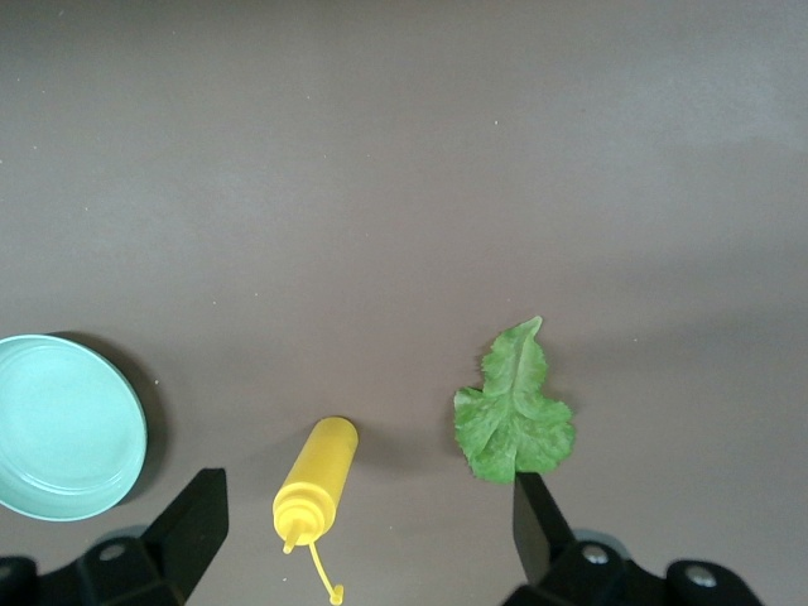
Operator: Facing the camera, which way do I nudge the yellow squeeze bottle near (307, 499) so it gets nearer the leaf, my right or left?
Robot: left
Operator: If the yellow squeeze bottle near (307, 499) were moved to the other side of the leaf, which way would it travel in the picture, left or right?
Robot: right
